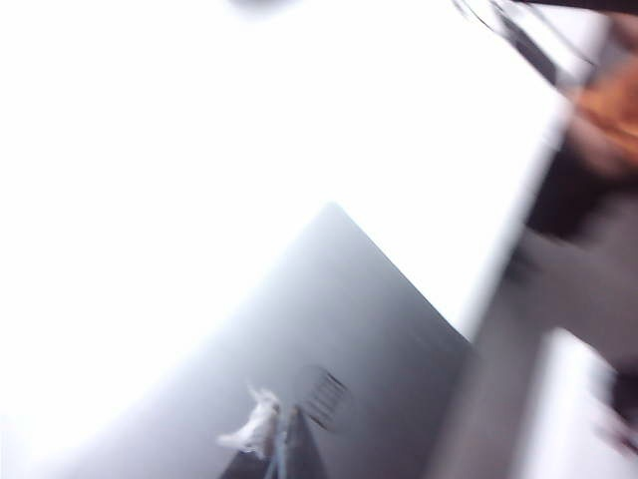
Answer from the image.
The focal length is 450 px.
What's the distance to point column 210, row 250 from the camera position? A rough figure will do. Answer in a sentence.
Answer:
In camera coordinates, point column 210, row 250 has a depth of 39 cm.
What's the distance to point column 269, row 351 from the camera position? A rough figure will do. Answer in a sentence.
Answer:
In camera coordinates, point column 269, row 351 has a depth of 37 cm.
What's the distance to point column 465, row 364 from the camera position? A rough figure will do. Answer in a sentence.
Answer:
In camera coordinates, point column 465, row 364 has a depth of 47 cm.
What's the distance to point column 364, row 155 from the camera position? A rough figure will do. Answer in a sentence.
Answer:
In camera coordinates, point column 364, row 155 has a depth of 54 cm.
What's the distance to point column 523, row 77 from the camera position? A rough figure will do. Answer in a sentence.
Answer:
In camera coordinates, point column 523, row 77 has a depth of 88 cm.
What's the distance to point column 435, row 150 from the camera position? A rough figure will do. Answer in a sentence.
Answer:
In camera coordinates, point column 435, row 150 has a depth of 63 cm.
